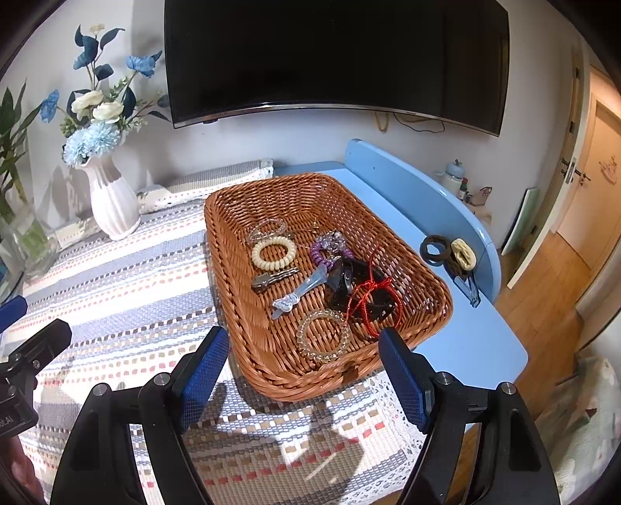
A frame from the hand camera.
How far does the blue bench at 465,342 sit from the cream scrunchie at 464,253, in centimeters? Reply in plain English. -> The distance from the cream scrunchie at 464,253 to the blue bench at 465,342 is 12.9 centimeters.
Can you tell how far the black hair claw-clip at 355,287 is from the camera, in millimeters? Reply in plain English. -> Measured from the camera, the black hair claw-clip at 355,287 is 216 millimeters away.
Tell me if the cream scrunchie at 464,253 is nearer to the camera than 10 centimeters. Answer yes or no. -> no
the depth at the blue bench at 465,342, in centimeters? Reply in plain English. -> From the lens, the blue bench at 465,342 is about 22.3 centimeters away.
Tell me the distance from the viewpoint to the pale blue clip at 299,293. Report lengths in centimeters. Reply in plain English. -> Seen from the camera, the pale blue clip at 299,293 lies at a depth of 24.1 centimeters.
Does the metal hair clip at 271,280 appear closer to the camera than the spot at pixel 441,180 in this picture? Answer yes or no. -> yes
